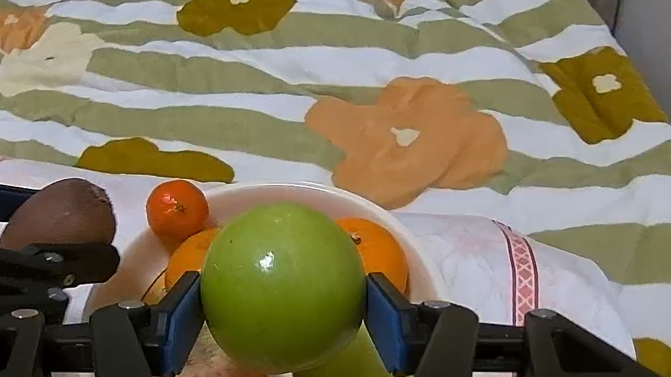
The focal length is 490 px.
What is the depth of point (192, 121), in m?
0.711
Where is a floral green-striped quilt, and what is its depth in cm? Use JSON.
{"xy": [420, 81], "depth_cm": 72.0}
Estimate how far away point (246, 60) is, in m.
0.807
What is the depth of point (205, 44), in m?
0.863
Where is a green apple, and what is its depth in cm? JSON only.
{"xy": [281, 276], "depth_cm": 11.8}
